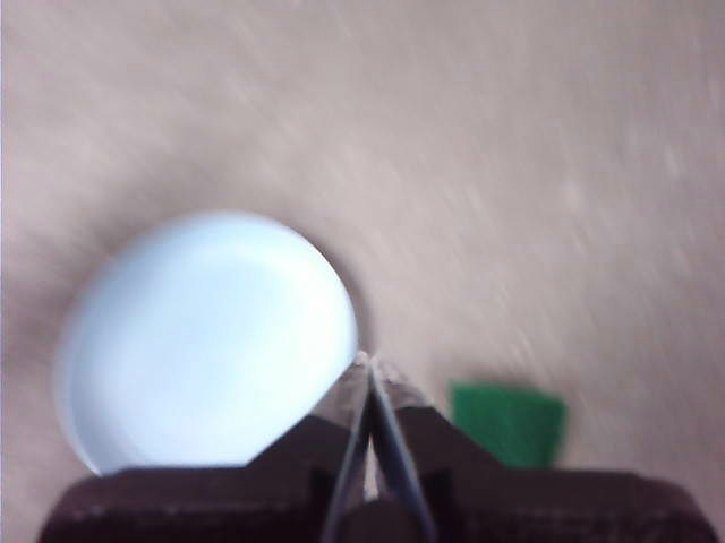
Q: Determine whether the spot at (506,313) or the spot at (375,436) is closer to the camera.
A: the spot at (375,436)
Q: Determine whether the spot at (417,53) or the spot at (453,187) is closer to the camera.
A: the spot at (453,187)
Q: Tell me how far into the scene the spot at (163,171) sits, measured from the camera.
A: 17.0 inches
Q: How far is the spot at (325,197) from me, looking through this camera?
A: 16.1 inches
